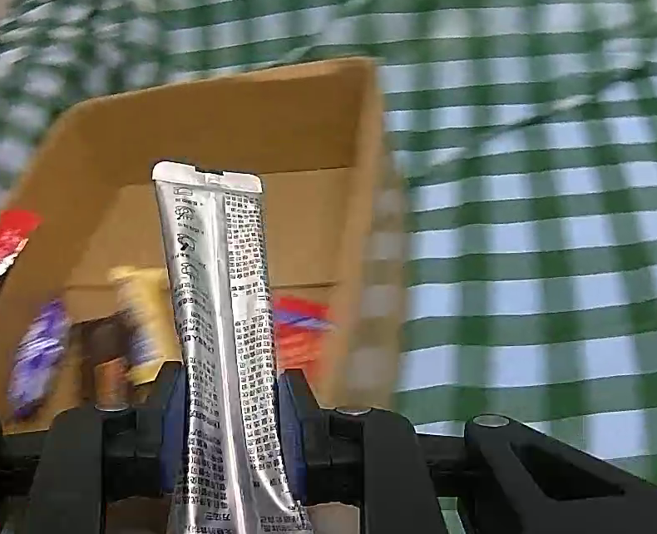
The distance from the camera to point <361, 331> is 0.305 m.
The distance from the camera to point <152, 98> is 0.484 m.
The distance from the camera to point <38, 519> is 0.061 m.
The distance from the camera to point <68, 218> is 0.489 m.
